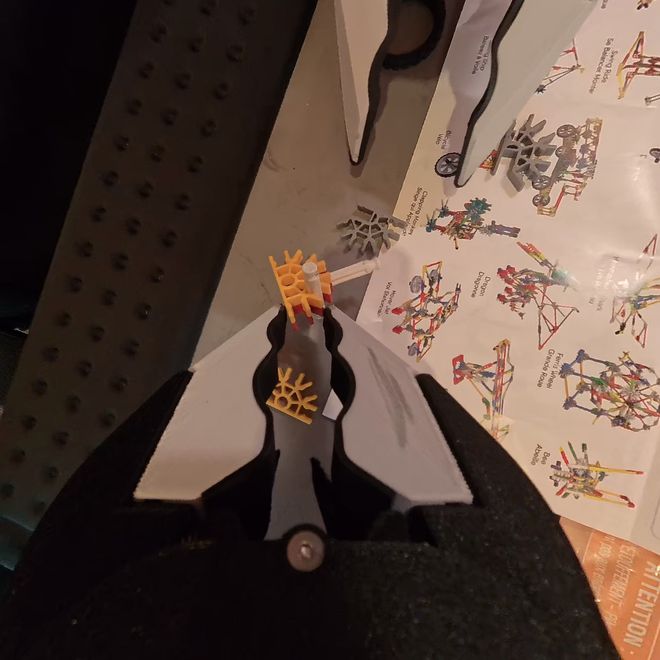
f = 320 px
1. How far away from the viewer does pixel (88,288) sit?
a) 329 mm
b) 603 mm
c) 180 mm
c) 180 mm
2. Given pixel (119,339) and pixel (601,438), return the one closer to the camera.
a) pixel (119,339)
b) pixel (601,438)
b) pixel (601,438)
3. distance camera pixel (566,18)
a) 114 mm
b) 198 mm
a) 114 mm
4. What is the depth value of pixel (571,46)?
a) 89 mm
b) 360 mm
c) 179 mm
c) 179 mm
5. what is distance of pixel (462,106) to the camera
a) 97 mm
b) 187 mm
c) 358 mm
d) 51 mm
b) 187 mm
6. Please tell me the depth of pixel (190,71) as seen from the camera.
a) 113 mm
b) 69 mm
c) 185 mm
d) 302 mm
c) 185 mm
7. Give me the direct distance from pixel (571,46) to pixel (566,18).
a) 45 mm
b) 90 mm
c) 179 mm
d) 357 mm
b) 90 mm
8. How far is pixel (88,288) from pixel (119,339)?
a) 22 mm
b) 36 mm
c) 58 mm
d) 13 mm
b) 36 mm
